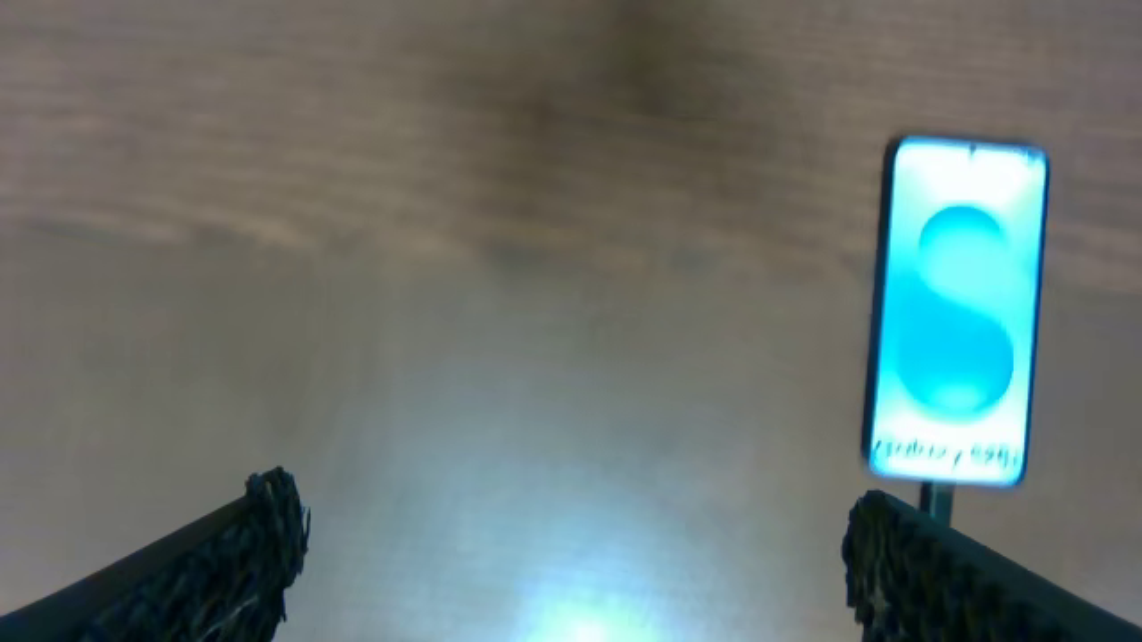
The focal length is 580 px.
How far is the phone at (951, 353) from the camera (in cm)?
27.1
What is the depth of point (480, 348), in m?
0.27
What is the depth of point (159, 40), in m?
0.27
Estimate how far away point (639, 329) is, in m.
0.27
